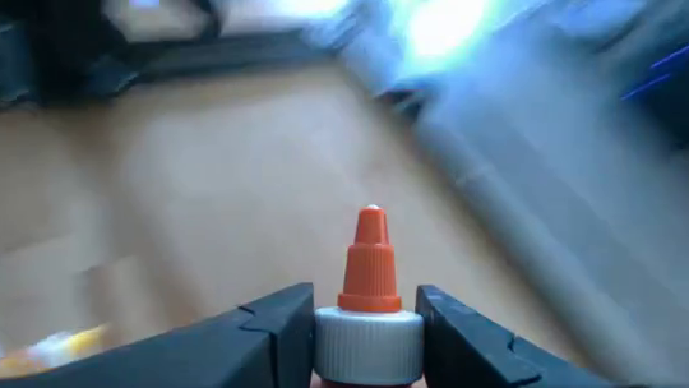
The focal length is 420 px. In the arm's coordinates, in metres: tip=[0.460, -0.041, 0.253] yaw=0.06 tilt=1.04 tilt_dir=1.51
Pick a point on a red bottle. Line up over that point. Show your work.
Red bottle: at (368, 335)
Where the gripper would land: (371, 301)
Error right in the image ≈ -0.006 m
Error up in the image ≈ -0.017 m
Image right, in the arm's axes = (cos(yaw), sin(yaw)) = (cos(0.06), sin(0.06)) = (0.998, 0.060)
Image up, in the arm's axes = (-sin(yaw), cos(yaw)) = (-0.060, 0.998)
Move = error right × image right + error up × image up = -0.006 × (0.998, 0.060) + (-0.017) × (-0.060, 0.998) = (-0.005, -0.017) m
Target = tip + move = (0.460, -0.041) + (-0.005, -0.017) = (0.455, -0.058) m
Length of the move = √((-0.005)² + (-0.017)²) = 0.018 m
Lined up to begin with (within 0.02 m)? 0.018 < 0.02, so yes
